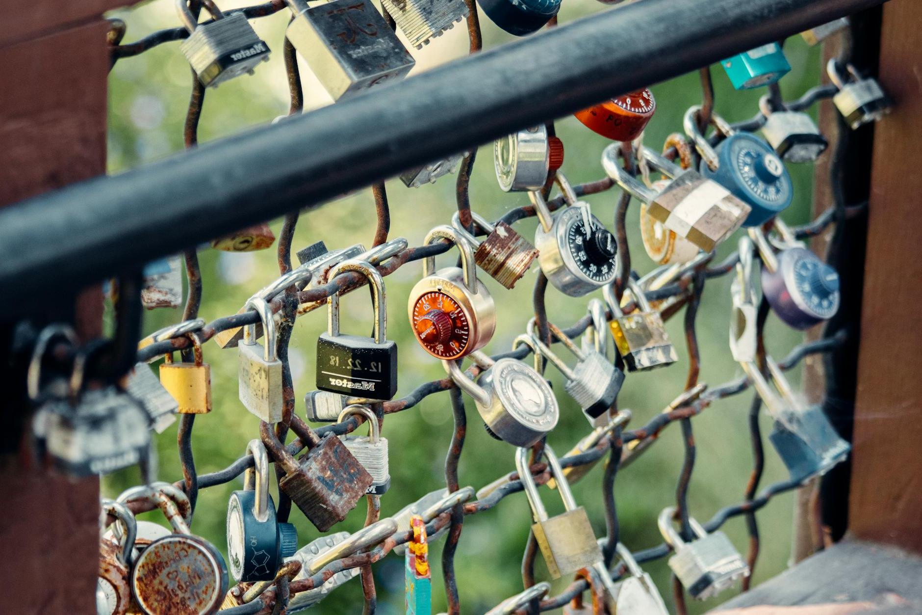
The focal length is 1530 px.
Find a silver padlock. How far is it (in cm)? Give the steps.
Position in the image: (509, 398)
Endpoints: (444, 360), (550, 429)
Size in pixels = sqrt((550 - 444)**2 + (429 - 360)**2) = 126 px
Physical size ~ 7.0 cm
Depth = focal length * physical size / size in pixels = 1530 * 7.0 / 126 = 85.0 cm
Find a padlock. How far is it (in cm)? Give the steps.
Position in the image: (683, 200)
Endpoints: (602, 155), (738, 227)
Size in pixels = sqrt((738 - 602)**2 + (227 - 155)**2) = 154 px
Physical size ~ 9.2 cm
Depth = focal length * physical size / size in pixels = 1530 * 9.2 / 154 = 91.4 cm
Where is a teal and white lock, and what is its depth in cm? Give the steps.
Position in the image: (743, 167)
Endpoints: (686, 111), (784, 209)
Size in pixels = sqrt((784 - 686)**2 + (209 - 111)**2) = 139 px
Physical size ~ 8.7 cm
Depth = focal length * physical size / size in pixels = 1530 * 8.7 / 139 = 95.8 cm
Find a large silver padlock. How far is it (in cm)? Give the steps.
Position in the image: (702, 559)
Endpoints: (657, 519), (732, 584)
Size in pixels = sqrt((732 - 657)**2 + (584 - 519)**2) = 99 px
Physical size ~ 6.3 cm
Depth = focal length * physical size / size in pixels = 1530 * 6.3 / 99 = 97.4 cm
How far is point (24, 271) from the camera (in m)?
0.484
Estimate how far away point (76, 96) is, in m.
0.564
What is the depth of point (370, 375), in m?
0.800
